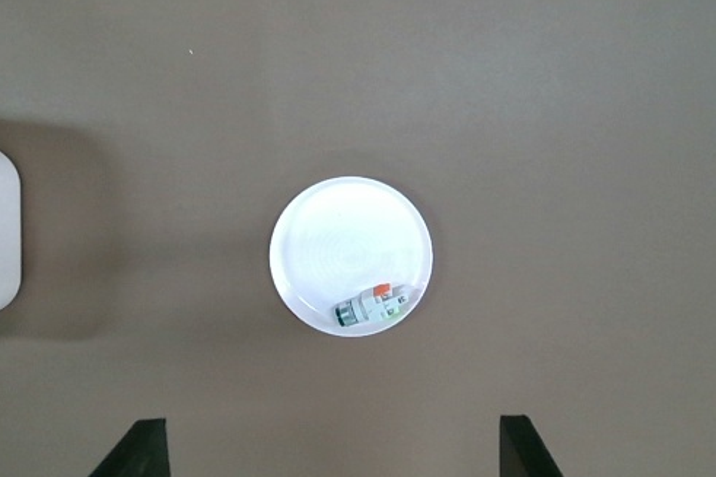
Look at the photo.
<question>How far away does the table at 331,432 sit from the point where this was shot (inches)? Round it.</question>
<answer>around 27 in</answer>
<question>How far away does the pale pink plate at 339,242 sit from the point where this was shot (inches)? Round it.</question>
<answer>around 26 in</answer>
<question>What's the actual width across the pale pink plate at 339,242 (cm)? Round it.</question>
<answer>around 19 cm</answer>
